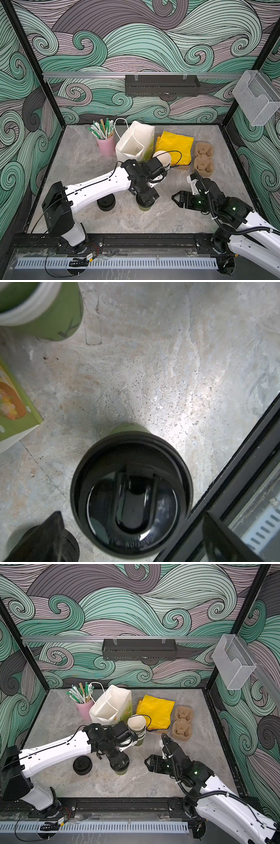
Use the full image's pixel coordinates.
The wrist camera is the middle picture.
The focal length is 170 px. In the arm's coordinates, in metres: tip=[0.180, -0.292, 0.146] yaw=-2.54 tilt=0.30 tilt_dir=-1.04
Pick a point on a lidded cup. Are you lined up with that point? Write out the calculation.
Lidded cup: at (131, 497)
Where the gripper would land: (132, 508)
Offset right in the picture: about 0.000 m
Offset up in the picture: about 0.007 m
Picture right, in the arm's axes = (cos(yaw), sin(yaw)) = (cos(-2.54), sin(-2.54)) = (-0.824, -0.566)
Picture up, in the arm's axes = (-sin(yaw), cos(yaw)) = (0.566, -0.824)
Move = offset right * picture right + offset up * picture up = 0.000 * (-0.824, -0.566) + 0.007 * (0.566, -0.824) = (0.004, -0.006) m
Goal = tip + move = (0.180, -0.292) + (0.004, -0.006) = (0.184, -0.298) m
Distance to move = sqrt(0.004^2 + (-0.006)^2) = 0.007 m
Lined up (within 0.02 m)? 0.007 < 0.02, so yes
